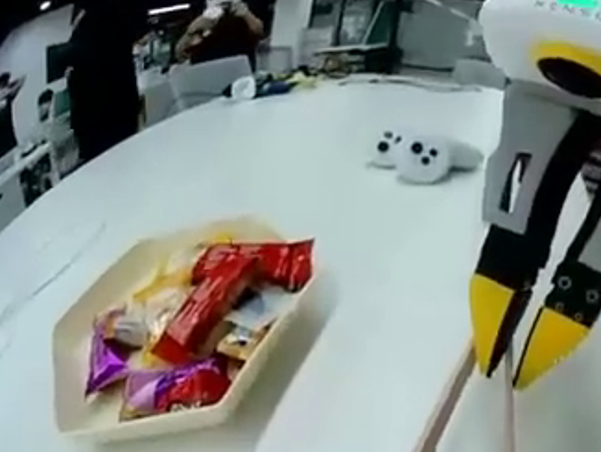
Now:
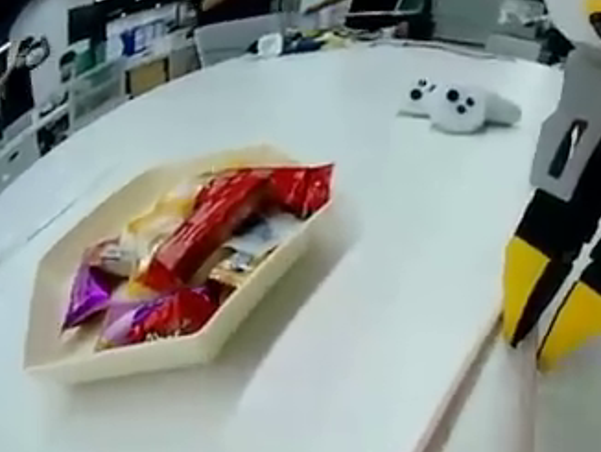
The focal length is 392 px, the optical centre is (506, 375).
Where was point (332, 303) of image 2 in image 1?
[323, 367]
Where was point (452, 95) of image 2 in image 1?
[416, 147]
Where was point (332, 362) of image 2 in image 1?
[328, 419]
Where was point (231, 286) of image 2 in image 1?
[238, 360]
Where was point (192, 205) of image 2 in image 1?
[191, 279]
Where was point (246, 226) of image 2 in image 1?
[242, 299]
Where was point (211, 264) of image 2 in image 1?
[216, 338]
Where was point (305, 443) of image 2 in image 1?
out of view
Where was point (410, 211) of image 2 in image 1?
[383, 272]
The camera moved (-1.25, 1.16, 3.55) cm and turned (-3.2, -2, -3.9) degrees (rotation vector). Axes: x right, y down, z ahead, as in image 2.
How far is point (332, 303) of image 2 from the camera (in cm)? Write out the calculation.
Match in image 1: (323, 367)
Lens distortion: too large to triangulate
Estimated depth ~ 17.5 cm
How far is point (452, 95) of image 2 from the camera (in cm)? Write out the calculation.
Match in image 1: (416, 147)
Lens distortion: too large to triangulate
Estimated depth ~ 35.0 cm
